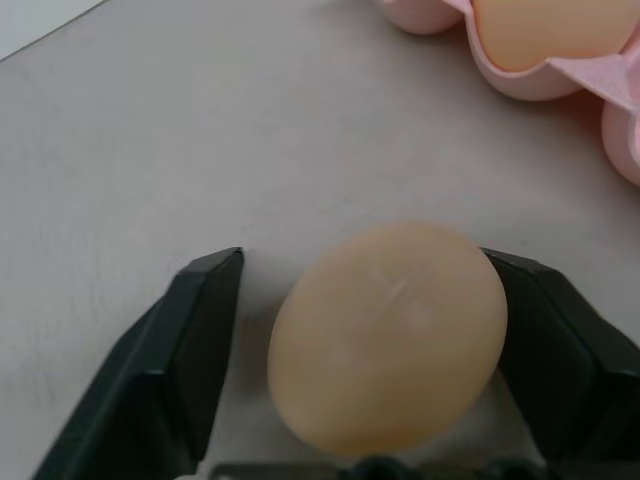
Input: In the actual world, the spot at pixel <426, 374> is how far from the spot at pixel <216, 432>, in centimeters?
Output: My estimate is 4.5 centimeters.
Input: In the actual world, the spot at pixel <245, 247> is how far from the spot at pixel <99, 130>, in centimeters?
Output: My estimate is 6.7 centimeters.
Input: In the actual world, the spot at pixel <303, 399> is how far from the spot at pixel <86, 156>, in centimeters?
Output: My estimate is 10.3 centimeters.
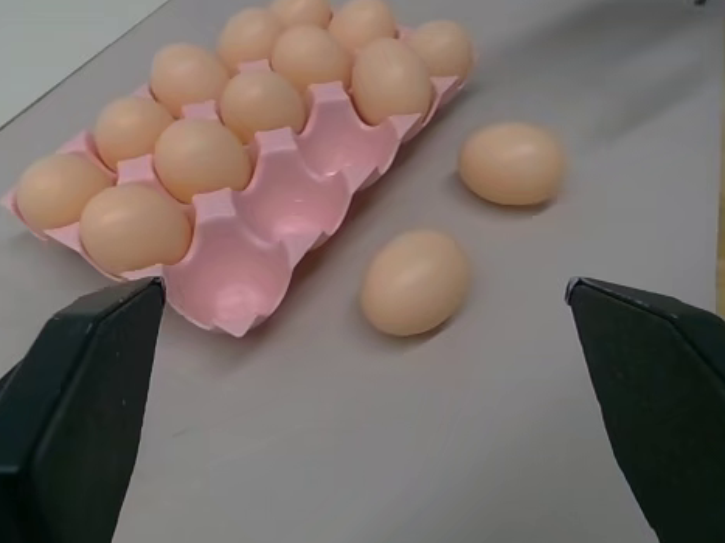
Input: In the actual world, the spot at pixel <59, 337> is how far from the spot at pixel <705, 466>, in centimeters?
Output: My estimate is 7.7 centimeters.
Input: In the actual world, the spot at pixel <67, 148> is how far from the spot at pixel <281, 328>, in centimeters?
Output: My estimate is 13.2 centimeters.
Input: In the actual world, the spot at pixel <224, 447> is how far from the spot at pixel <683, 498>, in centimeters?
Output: My estimate is 16.0 centimeters.
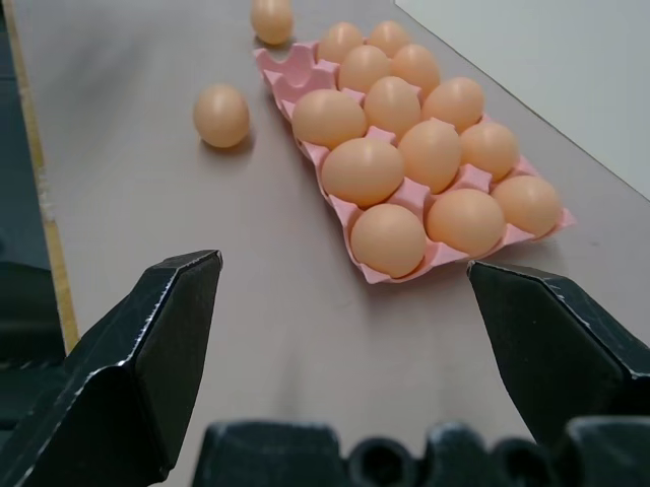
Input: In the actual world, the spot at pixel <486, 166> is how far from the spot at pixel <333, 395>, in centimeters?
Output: My estimate is 16.5 centimeters.
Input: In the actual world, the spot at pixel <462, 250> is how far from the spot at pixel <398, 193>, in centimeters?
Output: My estimate is 4.8 centimeters.
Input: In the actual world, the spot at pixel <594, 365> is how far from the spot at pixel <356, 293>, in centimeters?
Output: My estimate is 16.1 centimeters.
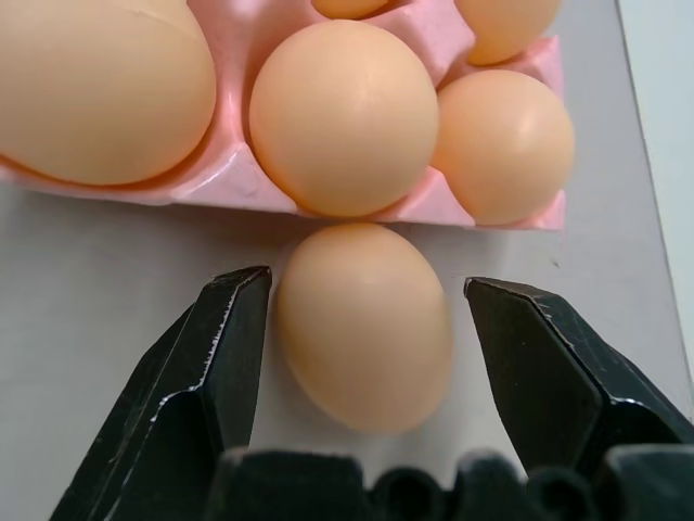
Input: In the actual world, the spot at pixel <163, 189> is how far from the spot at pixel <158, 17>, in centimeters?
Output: My estimate is 2.7 centimeters.
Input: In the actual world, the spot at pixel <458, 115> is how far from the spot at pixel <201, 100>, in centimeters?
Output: My estimate is 5.6 centimeters.
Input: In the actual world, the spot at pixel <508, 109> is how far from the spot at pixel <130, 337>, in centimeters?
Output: My estimate is 9.8 centimeters.
